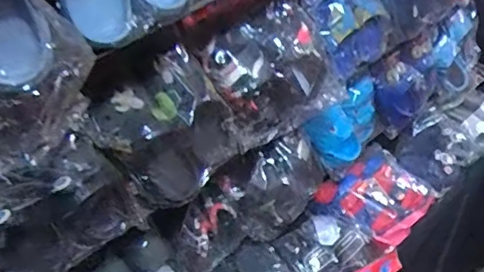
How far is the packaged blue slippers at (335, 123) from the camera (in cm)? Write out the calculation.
Opposite edges: (305, 135), (372, 83)
Real span: about 16.7 cm
Span in pixels = sqrt((372 - 305)^2 + (135 - 83)^2) = 85 px
Focal length: about 520 px
Depth = focal length * real span / span in pixels = 520 * 16.7 / 85 = 102.2 cm
